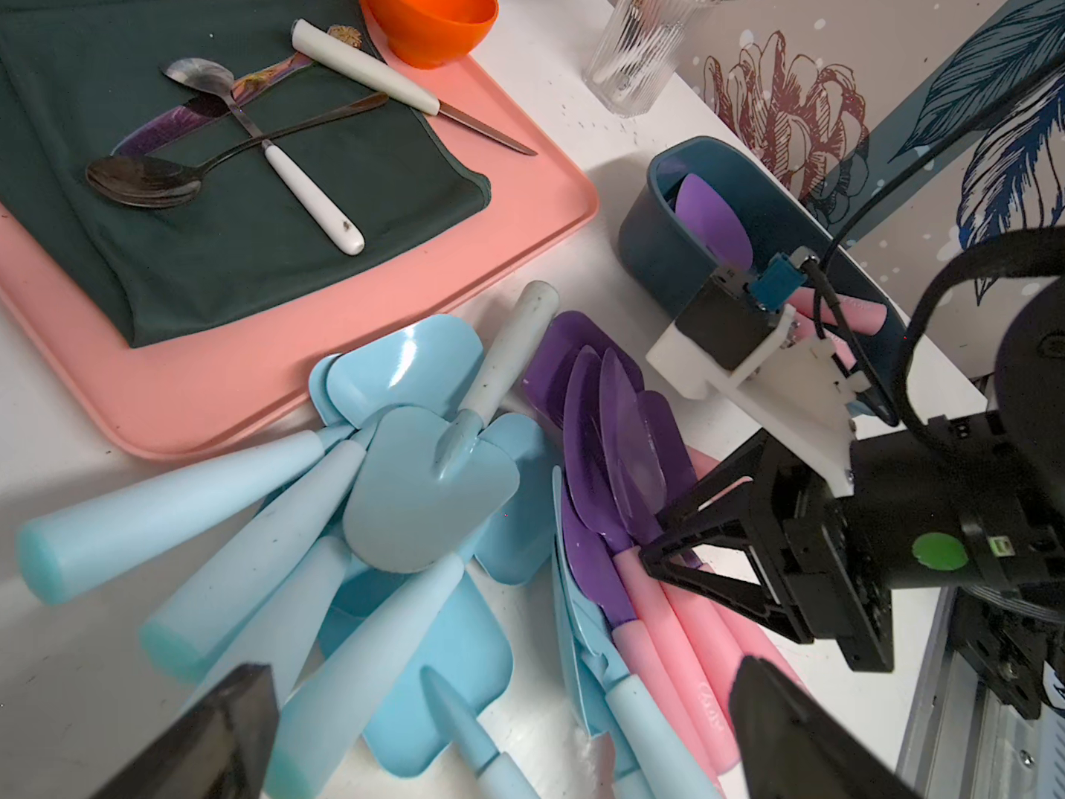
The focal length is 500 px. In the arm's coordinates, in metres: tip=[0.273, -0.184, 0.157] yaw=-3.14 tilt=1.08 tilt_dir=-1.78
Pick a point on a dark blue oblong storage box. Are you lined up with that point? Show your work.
Dark blue oblong storage box: at (665, 257)
Spot straight below the gripper: (381, 714)
Error right in the image ≈ 0.171 m
Error up in the image ≈ 0.279 m
Image right, in the arm's axes = (cos(yaw), sin(yaw)) = (cos(-3.14), sin(-3.14)) = (-1.000, -0.002)
Image up, in the arm's axes = (-sin(yaw), cos(yaw)) = (0.002, -1.000)
Move = error right * image right + error up * image up = 0.171 * (-1.000, -0.002) + 0.279 * (0.002, -1.000) = (-0.170, -0.279) m
Target = tip + move = (0.273, -0.184) + (-0.170, -0.279) = (0.103, -0.463) m
Distance to move = sqrt((-0.170)^2 + (-0.279)^2) = 0.327 m
Lined up (within 0.02 m)? 0.327 >= 0.02, so no
